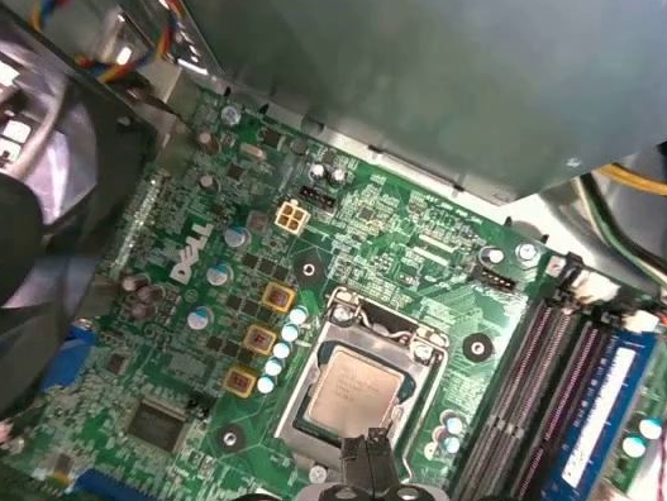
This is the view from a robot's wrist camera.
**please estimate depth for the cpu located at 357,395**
19.5 centimeters from the camera.

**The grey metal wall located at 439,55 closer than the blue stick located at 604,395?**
yes

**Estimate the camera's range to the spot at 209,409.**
Depth: 19.7 centimeters.

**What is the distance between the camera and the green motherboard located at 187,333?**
Around 20.3 centimeters.

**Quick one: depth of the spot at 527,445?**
Looks like 19.5 centimeters.

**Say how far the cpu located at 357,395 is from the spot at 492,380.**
5.6 centimeters

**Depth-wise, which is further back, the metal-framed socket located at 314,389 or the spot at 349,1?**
Farther: the metal-framed socket located at 314,389

